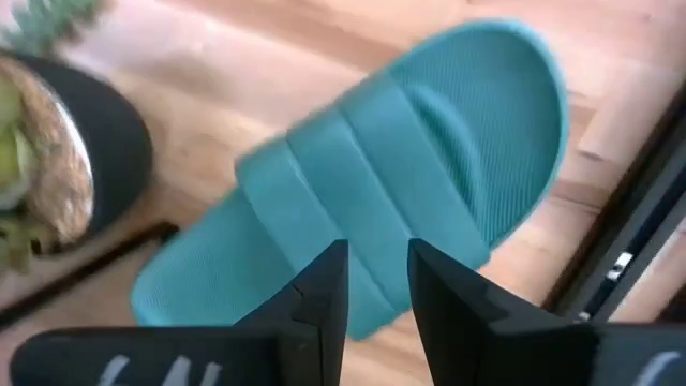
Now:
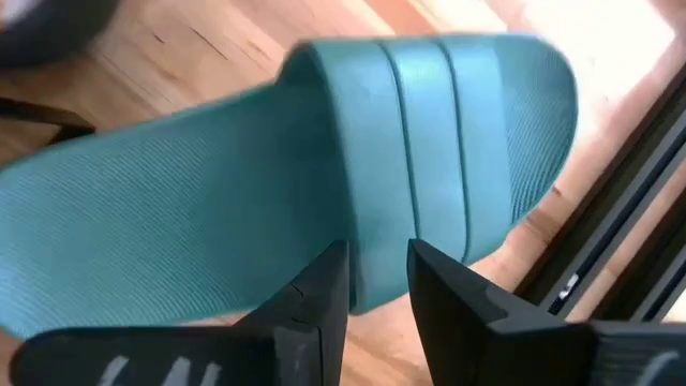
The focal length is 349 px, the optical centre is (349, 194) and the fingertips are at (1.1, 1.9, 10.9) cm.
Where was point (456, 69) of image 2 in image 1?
[356, 124]
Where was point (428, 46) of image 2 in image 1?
[331, 119]
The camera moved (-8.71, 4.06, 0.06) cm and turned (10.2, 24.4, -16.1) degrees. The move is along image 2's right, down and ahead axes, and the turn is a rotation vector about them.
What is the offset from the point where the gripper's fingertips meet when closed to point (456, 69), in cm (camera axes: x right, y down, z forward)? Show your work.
In image 1: (356, 124)
Lens distortion: small
With the camera's turn undone = (356, 124) rotated by (-10.2, -24.4, 16.1) degrees = (214, 167)
Parallax in x = 214 − 456 = -242 px
Pixels from centre = 214 − 349 = -135 px
Depth = (focal length × move right − pixels from centre × move ahead) / parallax = (349 × (-8.71) − (-135) × 0.06) / (-242) = (-3039.79 − (-8.1)) / (-242) = -3031.69 / (-242) = 12.5 cm
Right of the camera = (x − centre x) × depth / focal length = (456 − 349) × 12.5 / 349 = 3.8 cm
Down from the camera = (y − centre y) × depth / focal length = (69 − 194) × 12.5 / 349 = -4.5 cm
From the fingertips = (right, down, depth) − fingertips = (3.8, -4.5, 12.5) − (1.1, 1.9, 10.9) = (2.7, -6.4, 1.6) cm
Between the fingers? no
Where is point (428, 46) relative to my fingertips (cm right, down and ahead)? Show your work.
In image 1: (331, 119)
Lens distortion: small
With the camera's turn undone = (331, 119) rotated by (-10.2, -24.4, 16.1) degrees = (189, 153)
Parallax in x = 189 − 428 = -239 px
Pixels from centre = 189 − 349 = -160 px
Depth = (focal length × move right − pixels from centre × move ahead) / parallax = (349 × (-8.71) − (-160) × 0.06) / (-239) = (-3039.79 − (-9.6)) / (-239) = -3030.19 / (-239) = 12.7 cm
Right of the camera = (x − centre x) × depth / focal length = (428 − 349) × 12.7 / 349 = 2.9 cm
Down from the camera = (y − centre y) × depth / focal length = (46 − 194) × 12.7 / 349 = -5.4 cm
From the fingertips = (right, down, depth) − fingertips = (2.9, -5.4, 12.7) − (1.1, 1.9, 10.9) = (1.8, -7.3, 1.8) cm
Between the fingers? no
